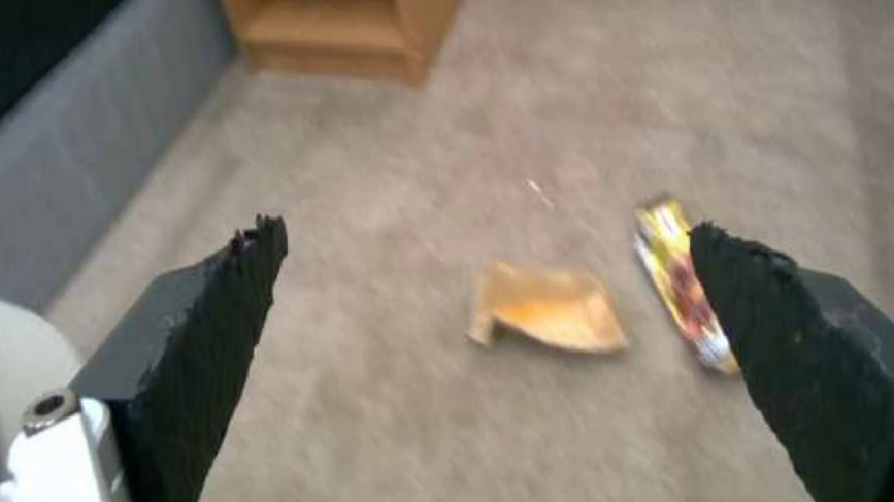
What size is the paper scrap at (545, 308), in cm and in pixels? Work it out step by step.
True size ≈ 16.2 cm
Endpoints: (475, 302), (616, 314)
Apparent size = √((616 - 475)² + (314 - 302)²) = 142 px
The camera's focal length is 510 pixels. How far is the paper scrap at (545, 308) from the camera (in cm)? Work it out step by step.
Distance from the camera = focal length · true size / apparent size = 510 · 16.2 / 142 = 58.2 cm
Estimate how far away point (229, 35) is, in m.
1.093
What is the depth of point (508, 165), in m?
0.792
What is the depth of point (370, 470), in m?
0.565
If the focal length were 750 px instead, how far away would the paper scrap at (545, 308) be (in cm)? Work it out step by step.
Distance from the camera = focal length · true size / apparent size = 750 · 16.2 / 142 = 85.6 cm
